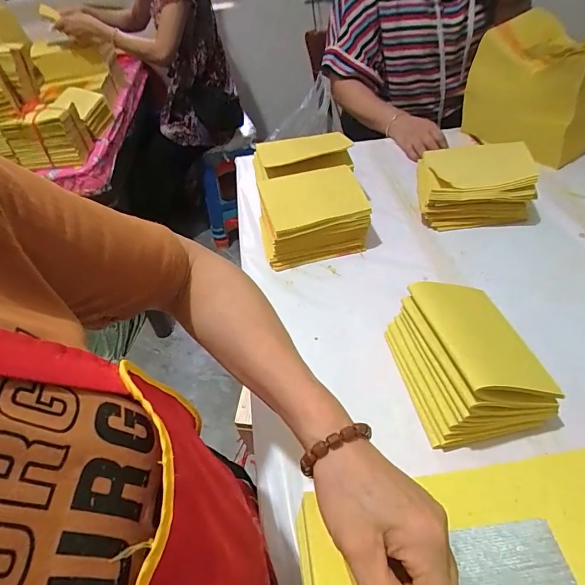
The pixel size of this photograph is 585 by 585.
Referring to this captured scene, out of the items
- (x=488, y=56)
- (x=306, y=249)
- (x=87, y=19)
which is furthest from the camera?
(x=87, y=19)

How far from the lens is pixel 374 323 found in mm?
549

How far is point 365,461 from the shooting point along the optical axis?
9.08 inches

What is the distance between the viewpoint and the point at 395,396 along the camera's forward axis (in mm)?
530

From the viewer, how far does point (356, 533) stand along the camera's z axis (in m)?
0.209

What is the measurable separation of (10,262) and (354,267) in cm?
51.1

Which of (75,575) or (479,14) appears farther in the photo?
(479,14)

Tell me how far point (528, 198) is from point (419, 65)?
54.2 cm

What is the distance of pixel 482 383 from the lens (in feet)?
1.178

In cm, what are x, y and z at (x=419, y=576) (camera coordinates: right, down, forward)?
(6.5, 14.6, 20.1)

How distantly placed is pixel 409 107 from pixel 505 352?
85.1 centimetres

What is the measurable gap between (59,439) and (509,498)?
0.288 meters

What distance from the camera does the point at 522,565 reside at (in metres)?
0.252

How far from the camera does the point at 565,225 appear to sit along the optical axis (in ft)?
2.171

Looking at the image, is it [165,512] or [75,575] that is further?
[165,512]

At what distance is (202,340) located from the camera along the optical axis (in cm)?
31.8

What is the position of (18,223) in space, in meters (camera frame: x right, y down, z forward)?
(-0.139, -0.035, 0.198)

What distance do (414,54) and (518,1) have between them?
0.237m

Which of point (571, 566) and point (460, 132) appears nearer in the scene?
point (571, 566)

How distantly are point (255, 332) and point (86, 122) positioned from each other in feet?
3.984

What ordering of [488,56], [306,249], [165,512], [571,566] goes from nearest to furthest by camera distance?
[165,512] → [571,566] → [306,249] → [488,56]

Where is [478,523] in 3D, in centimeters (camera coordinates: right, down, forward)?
(12.8, 15.9, 26.9)

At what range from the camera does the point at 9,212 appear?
7.66 inches
